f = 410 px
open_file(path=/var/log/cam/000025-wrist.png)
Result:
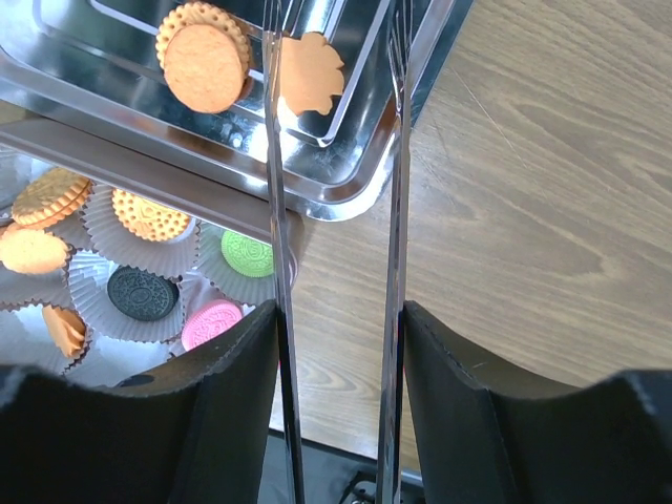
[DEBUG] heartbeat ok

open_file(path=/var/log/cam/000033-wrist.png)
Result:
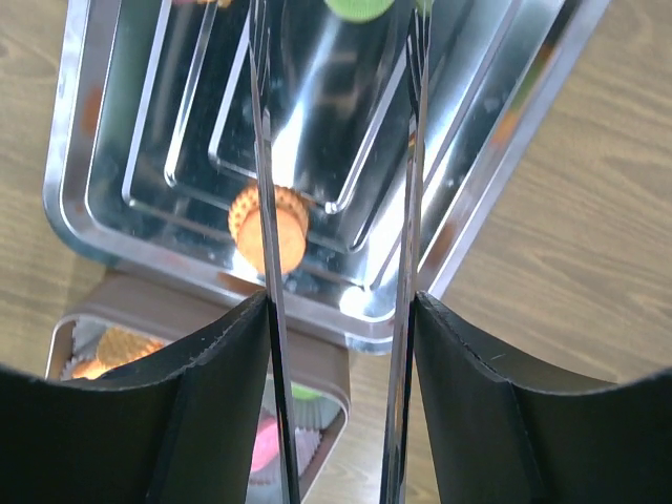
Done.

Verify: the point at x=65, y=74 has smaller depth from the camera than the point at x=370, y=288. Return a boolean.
true
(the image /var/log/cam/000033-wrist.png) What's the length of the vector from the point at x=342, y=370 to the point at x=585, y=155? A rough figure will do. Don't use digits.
two hundred twelve millimetres
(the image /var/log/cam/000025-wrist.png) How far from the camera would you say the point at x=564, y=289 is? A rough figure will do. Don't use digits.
three hundred eight millimetres
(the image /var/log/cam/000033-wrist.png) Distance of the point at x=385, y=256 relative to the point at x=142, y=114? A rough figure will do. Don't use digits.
one hundred seventy-seven millimetres
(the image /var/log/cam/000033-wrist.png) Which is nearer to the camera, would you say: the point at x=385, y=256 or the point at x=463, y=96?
the point at x=463, y=96
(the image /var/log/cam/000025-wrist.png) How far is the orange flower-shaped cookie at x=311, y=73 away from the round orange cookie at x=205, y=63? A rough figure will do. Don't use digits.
fifty-seven millimetres
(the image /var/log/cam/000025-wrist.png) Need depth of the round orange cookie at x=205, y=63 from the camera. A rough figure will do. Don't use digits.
two hundred eighteen millimetres
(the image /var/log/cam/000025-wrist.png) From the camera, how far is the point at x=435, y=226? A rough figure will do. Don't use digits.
two hundred eighty-five millimetres
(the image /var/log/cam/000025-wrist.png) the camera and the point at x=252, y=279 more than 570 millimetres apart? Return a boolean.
false
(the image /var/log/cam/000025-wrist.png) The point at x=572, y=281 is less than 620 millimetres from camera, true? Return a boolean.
true
